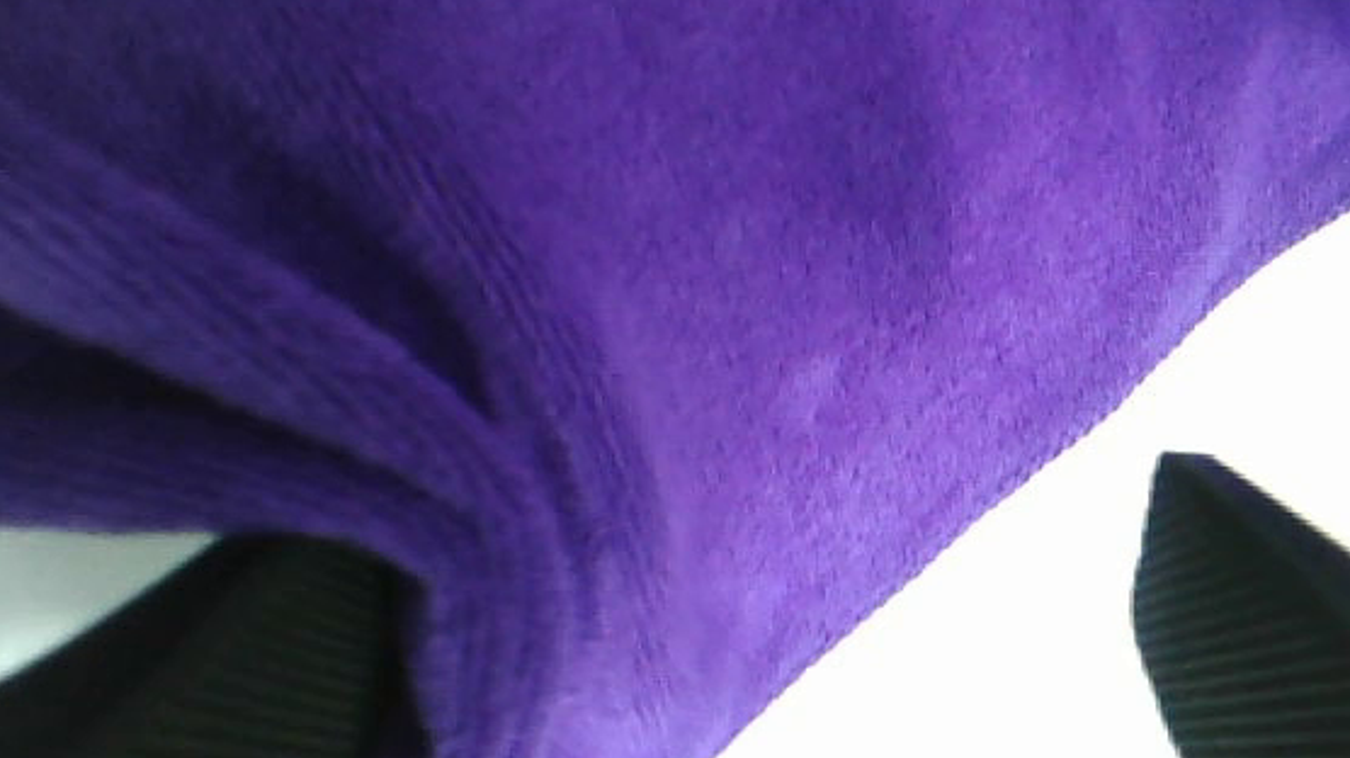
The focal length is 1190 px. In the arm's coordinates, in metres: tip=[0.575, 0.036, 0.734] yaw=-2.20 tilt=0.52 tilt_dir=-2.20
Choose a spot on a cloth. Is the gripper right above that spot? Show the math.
Cloth: pixel (603, 156)
Going straight down, the gripper lands at: (719, 496)
Offset right in the picture ≈ -0.012 m
Offset up in the picture ≈ 0.040 m
Picture right, in the arm's axes = (cos(yaw), sin(yaw)) = (cos(-2.20), sin(-2.20)) = (-0.589, -0.808)
Picture up, in the arm's axes = (-sin(yaw), cos(yaw)) = (0.808, -0.589)
Move = offset right * picture right + offset up * picture up = -0.012 * (-0.589, -0.808) + 0.040 * (0.808, -0.589) = (0.039, -0.014) m
New position = tip + move = (0.575, 0.036) + (0.039, -0.014) = (0.614, 0.022) m
Distance to move = sqrt(0.039^2 + (-0.014)^2) = 0.041 m
Lined up (within 0.02 m)? 0.041 >= 0.02, so no
